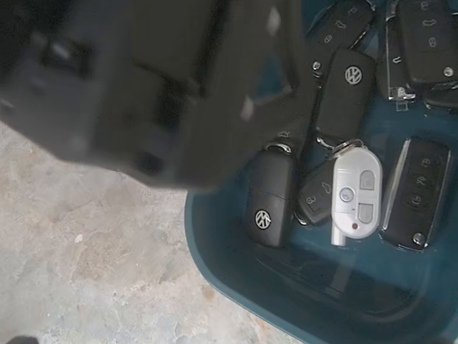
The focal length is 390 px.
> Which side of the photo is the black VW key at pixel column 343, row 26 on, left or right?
right
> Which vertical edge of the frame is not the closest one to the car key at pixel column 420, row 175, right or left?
left
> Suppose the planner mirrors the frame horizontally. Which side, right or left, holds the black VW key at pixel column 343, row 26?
left
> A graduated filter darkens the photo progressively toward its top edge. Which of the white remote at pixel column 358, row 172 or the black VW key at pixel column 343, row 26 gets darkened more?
the black VW key
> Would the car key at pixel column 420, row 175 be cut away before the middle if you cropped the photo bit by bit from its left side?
no
